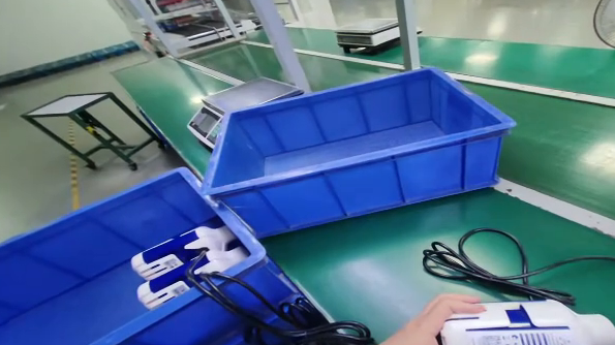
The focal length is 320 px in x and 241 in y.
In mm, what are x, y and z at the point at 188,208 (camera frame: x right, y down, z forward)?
(-236, 102, 719)

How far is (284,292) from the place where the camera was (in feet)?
1.706

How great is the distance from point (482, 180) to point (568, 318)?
0.317 m

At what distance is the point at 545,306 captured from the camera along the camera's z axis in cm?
29.4

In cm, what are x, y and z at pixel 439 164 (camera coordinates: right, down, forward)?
(21.2, -1.8, 49.3)

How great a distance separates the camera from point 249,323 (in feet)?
1.290

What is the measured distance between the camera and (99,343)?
1.198 ft

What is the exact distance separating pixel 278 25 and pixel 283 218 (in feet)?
2.101

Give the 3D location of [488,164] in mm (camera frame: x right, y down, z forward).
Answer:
(305, -18, 502)

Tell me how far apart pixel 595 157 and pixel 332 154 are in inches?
22.31

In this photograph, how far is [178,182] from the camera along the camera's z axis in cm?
68.1

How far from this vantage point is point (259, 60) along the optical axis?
2.421 m

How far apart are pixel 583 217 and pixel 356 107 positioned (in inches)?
20.95

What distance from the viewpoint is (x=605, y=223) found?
412 millimetres

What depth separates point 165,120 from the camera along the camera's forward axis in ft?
4.421

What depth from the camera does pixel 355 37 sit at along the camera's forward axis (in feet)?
4.693
